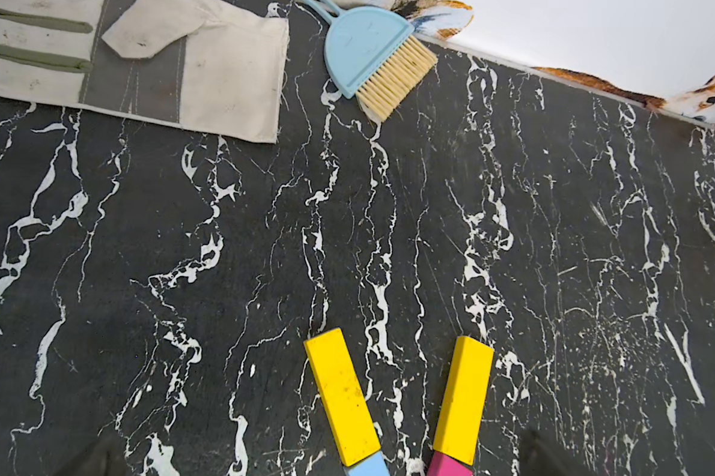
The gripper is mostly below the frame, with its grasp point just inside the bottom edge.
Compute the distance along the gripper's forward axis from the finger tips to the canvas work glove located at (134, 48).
309 mm
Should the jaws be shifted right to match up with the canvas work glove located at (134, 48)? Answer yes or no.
no
